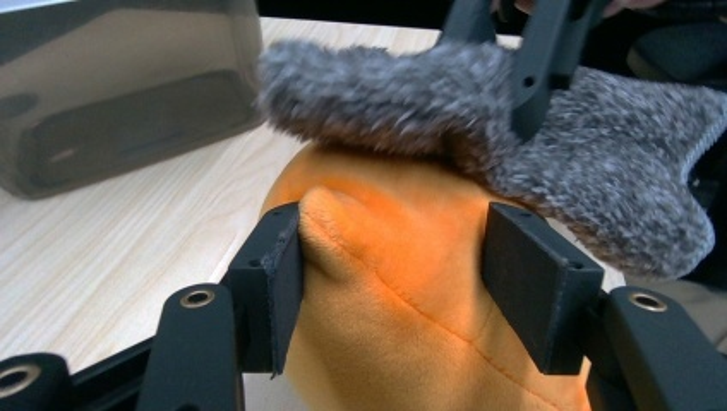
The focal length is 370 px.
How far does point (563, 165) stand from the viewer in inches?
4.44

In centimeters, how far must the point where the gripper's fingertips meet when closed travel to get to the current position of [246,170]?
19.6

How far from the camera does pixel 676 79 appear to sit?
262 mm

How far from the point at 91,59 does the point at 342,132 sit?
0.204 m

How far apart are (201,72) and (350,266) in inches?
9.24

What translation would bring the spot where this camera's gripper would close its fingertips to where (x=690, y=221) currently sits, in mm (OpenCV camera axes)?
(91, -2, 1)

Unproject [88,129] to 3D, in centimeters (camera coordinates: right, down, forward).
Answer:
(-18.4, -5.1, 24.6)

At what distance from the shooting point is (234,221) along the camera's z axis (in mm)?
245

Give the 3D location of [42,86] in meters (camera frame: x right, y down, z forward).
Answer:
(-0.189, -0.070, 0.217)

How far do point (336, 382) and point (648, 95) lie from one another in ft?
0.447

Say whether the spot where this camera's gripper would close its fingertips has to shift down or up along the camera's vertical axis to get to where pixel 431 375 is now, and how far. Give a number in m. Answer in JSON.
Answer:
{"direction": "down", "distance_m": 0.030}

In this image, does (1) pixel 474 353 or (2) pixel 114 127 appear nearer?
(1) pixel 474 353

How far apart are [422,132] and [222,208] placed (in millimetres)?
190

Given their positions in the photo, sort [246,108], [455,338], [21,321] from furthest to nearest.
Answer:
1. [246,108]
2. [21,321]
3. [455,338]

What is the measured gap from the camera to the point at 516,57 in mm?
99

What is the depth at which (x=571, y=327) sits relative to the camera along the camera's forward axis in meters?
0.064

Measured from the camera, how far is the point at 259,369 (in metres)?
0.067

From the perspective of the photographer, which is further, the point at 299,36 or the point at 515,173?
the point at 299,36

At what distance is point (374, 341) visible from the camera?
8.2 centimetres

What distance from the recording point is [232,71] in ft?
0.893

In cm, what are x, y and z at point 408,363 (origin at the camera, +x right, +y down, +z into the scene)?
(1.0, 3.5, 8.2)

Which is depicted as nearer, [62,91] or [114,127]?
[62,91]

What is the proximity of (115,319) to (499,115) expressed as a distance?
0.216 metres

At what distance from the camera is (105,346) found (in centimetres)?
19.0

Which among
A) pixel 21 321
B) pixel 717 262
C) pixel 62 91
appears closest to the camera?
pixel 21 321

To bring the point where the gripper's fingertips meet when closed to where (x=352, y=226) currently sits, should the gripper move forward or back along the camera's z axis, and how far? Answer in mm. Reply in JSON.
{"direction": "back", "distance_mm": 28}

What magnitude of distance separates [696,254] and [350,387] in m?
0.113
